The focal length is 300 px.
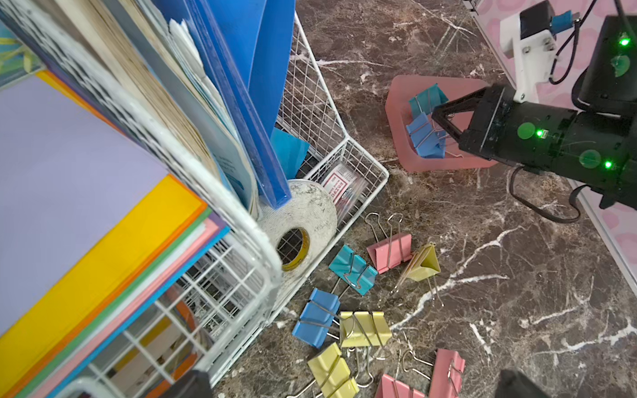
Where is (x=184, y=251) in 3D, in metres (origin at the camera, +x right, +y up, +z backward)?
(-0.051, -0.019, -0.124)

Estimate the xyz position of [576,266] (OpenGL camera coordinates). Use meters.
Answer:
(0.385, -0.094, -0.403)

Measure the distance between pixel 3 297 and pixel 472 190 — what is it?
458mm

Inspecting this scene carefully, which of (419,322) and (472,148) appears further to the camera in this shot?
(419,322)

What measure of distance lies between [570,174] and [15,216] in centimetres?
35.4

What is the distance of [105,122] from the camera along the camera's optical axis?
14.0cm

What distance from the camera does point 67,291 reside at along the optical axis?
113 millimetres

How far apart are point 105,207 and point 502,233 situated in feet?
1.464

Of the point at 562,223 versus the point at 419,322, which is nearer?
the point at 419,322

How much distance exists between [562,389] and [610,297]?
0.169 meters

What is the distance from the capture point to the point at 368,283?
0.319 metres

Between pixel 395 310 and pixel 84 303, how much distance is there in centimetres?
29.8

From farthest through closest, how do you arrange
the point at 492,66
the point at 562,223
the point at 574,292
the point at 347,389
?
the point at 492,66
the point at 562,223
the point at 574,292
the point at 347,389

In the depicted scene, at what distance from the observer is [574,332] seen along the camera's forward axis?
36.2 centimetres

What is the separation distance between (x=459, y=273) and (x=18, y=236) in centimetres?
39.0

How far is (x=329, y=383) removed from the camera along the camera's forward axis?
0.944ft

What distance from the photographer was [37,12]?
0.103m

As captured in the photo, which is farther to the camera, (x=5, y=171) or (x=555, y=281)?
(x=555, y=281)

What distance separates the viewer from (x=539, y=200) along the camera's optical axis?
439mm

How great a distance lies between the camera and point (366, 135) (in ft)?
1.413

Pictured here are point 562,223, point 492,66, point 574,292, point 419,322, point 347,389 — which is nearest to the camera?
point 347,389

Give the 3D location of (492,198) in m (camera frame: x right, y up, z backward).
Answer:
(0.261, 0.001, -0.425)

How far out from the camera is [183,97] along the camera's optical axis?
188 millimetres
